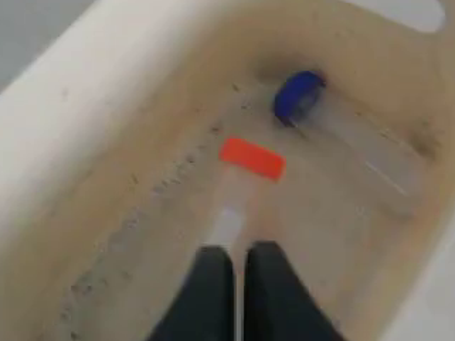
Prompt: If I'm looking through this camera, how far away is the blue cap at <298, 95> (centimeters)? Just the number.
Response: 41.2

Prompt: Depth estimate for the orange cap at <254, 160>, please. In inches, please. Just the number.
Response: 16.4

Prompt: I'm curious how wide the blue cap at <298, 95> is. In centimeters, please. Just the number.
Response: 2.3

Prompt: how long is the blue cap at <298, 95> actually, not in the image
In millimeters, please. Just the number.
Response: 36

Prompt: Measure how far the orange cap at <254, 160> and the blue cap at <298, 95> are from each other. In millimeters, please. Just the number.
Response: 47

